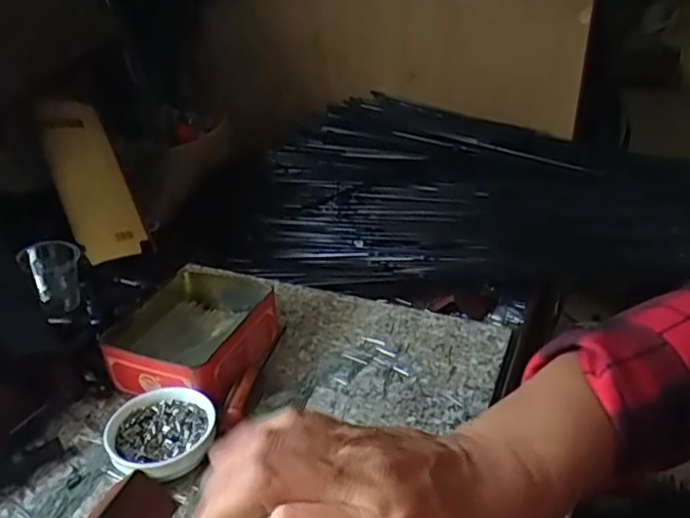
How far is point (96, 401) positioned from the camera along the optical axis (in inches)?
18.85

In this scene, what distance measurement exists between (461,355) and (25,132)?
51.0cm

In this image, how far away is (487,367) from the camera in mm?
492

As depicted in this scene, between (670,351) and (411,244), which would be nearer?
(670,351)

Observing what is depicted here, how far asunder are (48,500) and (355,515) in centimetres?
27.7

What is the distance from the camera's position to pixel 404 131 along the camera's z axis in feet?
2.44

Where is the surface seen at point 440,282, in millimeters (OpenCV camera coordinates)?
(96, 24, 600)

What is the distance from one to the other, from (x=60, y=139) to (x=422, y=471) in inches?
24.12

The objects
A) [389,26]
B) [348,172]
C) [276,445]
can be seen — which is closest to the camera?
[276,445]

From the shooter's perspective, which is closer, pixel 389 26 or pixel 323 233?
pixel 323 233

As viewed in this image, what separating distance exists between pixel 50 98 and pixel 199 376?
0.43 metres

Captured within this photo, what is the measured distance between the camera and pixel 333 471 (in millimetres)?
221

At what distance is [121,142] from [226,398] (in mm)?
412

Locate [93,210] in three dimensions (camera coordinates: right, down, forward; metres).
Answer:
(-0.281, -0.054, 0.667)

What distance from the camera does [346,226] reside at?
0.67 m

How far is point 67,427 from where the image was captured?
452mm

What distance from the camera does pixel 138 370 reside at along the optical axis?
1.499ft

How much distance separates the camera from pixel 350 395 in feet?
1.54

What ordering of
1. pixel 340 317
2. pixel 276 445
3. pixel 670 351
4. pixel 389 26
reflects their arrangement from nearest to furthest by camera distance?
pixel 276 445 → pixel 670 351 → pixel 340 317 → pixel 389 26

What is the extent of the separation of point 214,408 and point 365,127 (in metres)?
0.46

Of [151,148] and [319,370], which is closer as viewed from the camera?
[319,370]

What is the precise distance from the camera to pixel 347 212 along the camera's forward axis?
0.69 metres

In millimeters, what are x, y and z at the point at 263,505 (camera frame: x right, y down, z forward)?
(-29, 88, 214)
